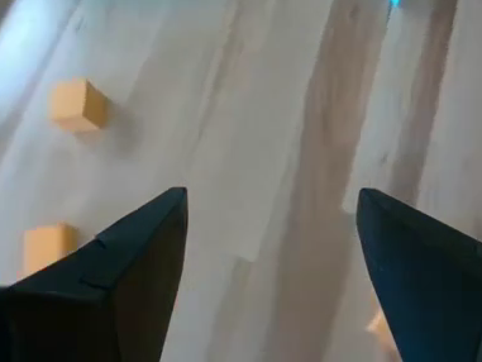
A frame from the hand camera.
- A person stands in front of the camera, facing it. Which of their hands, left or right, is farther from the orange block seen at column 52, row 241?
- left
- Picture a shutter sliding up over the image from the bottom. Which gets covered first: the tan block seen at column 77, row 100 or the orange block seen at column 52, row 241?
- the orange block
